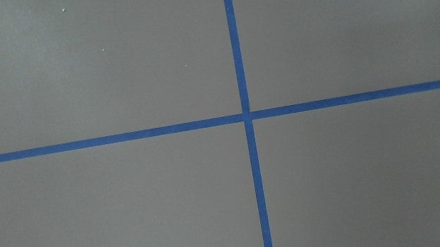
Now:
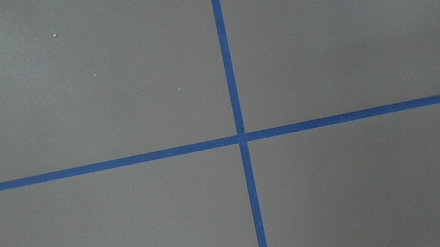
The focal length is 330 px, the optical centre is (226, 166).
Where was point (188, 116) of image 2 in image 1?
[194, 93]
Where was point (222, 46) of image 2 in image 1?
[230, 24]
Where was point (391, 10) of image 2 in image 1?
out of view
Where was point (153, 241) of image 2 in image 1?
[155, 216]
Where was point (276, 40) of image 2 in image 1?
[284, 19]
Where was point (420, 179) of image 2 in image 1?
[422, 162]
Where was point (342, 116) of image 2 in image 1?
[347, 97]
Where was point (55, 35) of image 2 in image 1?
[63, 9]
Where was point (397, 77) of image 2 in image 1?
[403, 60]
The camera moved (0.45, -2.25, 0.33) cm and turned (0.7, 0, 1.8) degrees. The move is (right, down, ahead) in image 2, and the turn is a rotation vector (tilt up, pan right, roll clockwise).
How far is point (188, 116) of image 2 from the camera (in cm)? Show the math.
Match in image 1: (194, 93)
Lens distortion: small
Without the rotation = (194, 93) rotated by (-0.7, 0, -1.8) degrees = (192, 98)
Shift in y = 98 - 116 = -18 px
Pixels from centre = 98 - 166 = -68 px
Depth = (focal length · move down - pixels from centre · move ahead) / shift = (330 · (-2.25) - (-68) · 0.33) / (-18) = (-742.5 - (-22.44)) / (-18) = -720.06 / (-18) = 40.0 cm
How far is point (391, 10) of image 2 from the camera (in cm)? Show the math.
Match in image 1: out of view, so can't triangulate
Depth by eye ≈ 38.2 cm
